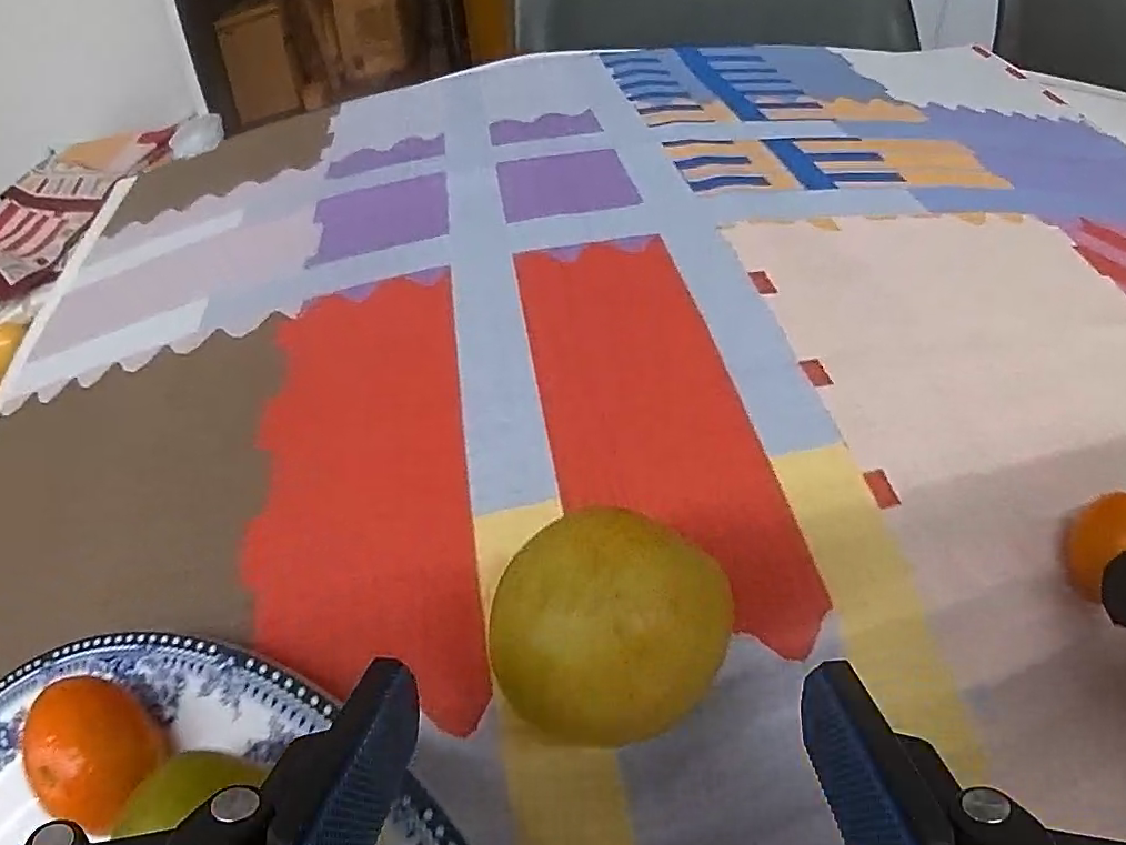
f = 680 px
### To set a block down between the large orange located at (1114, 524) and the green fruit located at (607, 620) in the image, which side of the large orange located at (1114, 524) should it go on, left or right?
left

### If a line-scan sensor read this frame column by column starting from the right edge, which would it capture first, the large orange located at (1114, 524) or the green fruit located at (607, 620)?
the large orange

